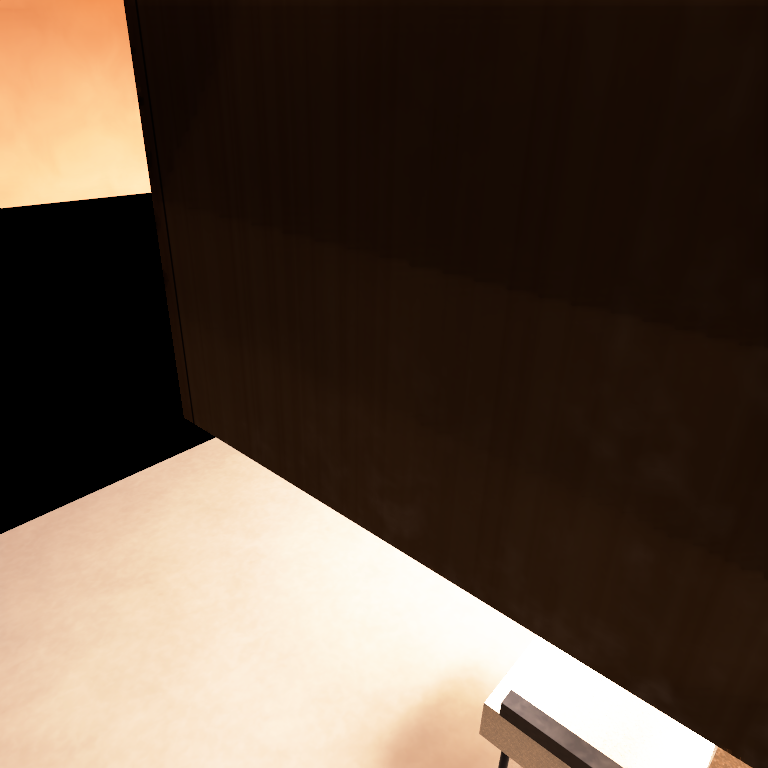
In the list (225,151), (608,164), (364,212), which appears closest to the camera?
(608,164)

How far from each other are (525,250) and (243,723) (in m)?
2.473

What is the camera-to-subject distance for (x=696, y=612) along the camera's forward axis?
0.766 meters

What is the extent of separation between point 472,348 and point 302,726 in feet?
7.352

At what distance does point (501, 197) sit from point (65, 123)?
4.596 metres

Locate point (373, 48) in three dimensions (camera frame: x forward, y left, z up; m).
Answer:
(0.814, 0.015, 0.466)

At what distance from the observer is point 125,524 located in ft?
11.724

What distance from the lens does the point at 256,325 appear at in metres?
1.215

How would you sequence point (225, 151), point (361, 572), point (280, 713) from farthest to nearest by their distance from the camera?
1. point (361, 572)
2. point (280, 713)
3. point (225, 151)

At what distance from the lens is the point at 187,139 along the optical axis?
1165mm

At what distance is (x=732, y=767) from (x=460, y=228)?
1.450 m

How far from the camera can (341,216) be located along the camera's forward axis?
3.138ft

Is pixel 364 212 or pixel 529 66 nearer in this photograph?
pixel 529 66

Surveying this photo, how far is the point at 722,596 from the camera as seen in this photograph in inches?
28.96

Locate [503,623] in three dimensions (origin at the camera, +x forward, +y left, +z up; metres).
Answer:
(2.977, -0.607, -1.217)

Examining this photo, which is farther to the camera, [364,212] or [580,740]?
[580,740]

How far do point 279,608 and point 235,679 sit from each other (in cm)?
43.3

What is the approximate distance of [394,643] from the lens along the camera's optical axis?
285.2 centimetres

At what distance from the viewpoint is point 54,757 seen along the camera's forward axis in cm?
232.8

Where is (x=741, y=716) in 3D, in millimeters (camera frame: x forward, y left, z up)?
(772, -471, -438)

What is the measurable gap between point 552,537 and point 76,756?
242.1 cm

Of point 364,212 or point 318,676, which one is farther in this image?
point 318,676

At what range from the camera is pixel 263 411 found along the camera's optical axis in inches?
51.38
